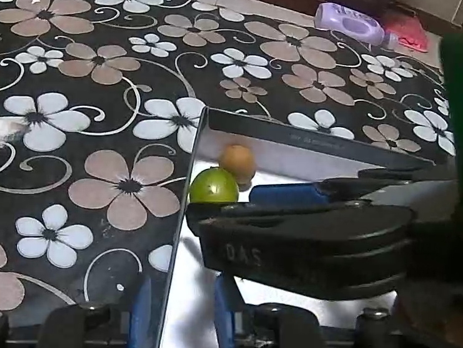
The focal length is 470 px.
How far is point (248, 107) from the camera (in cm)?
38.9
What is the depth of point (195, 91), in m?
0.394
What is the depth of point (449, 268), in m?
0.121
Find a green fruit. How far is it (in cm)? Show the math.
Location: (213, 185)
Edge pixels: (190, 185), (237, 185)
Size in pixels = 237 − 190 = 47 px
Real size ≈ 2.8 cm
Depth = focal length × real size ÷ size in pixels = 470 × 2.8 ÷ 47 = 28.0 cm
